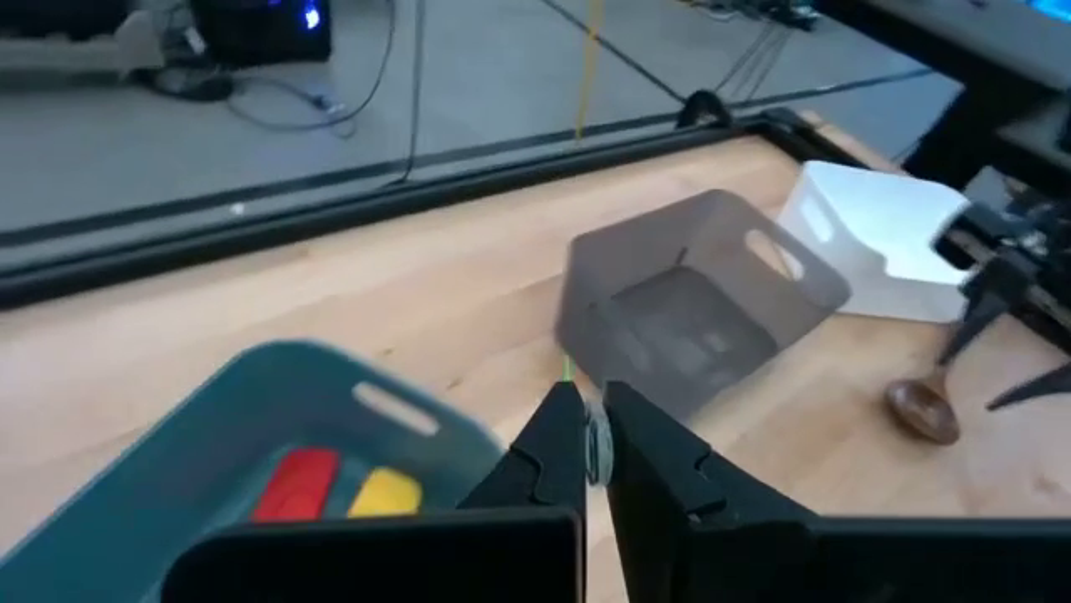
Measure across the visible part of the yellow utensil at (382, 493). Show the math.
Actual span ~ 3.3 cm
Endpoints: (358, 493), (422, 493)
Apparent span = 422 - 358 = 64 px
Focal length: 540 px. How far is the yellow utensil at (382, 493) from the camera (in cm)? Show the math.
Depth = focal length * actual span / apparent span = 540 * 3.3 / 64 = 27.8 cm
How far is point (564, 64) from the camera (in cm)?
272.6
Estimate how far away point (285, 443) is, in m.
0.300
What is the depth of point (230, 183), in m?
1.611
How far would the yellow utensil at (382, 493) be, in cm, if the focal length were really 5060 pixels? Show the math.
Depth = focal length * actual span / apparent span = 5060 * 3.3 / 64 = 260.9 cm
